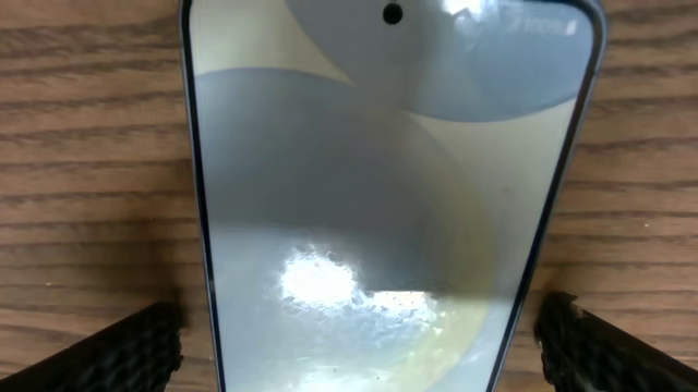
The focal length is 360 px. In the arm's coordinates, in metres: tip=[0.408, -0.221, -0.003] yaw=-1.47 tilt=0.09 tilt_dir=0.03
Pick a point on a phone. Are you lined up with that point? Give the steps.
Phone: at (386, 110)
Going straight down, the gripper lands at: (346, 321)
Error right in the picture: about 0.008 m
Error up in the picture: about 0.057 m
Picture right, in the arm's axes = (cos(yaw), sin(yaw)) = (cos(-1.47), sin(-1.47)) = (0.101, -0.995)
Picture up, in the arm's axes = (-sin(yaw), cos(yaw)) = (0.995, 0.101)
Move = error right * picture right + error up * picture up = 0.008 * (0.101, -0.995) + 0.057 * (0.995, 0.101) = (0.058, -0.002) m
New position = tip + move = (0.408, -0.221) + (0.058, -0.002) = (0.466, -0.223) m
Length of the move = sqrt(0.058^2 + (-0.002)^2) = 0.058 m
Lined up (within 0.02 m)? 0.058 >= 0.02, so no
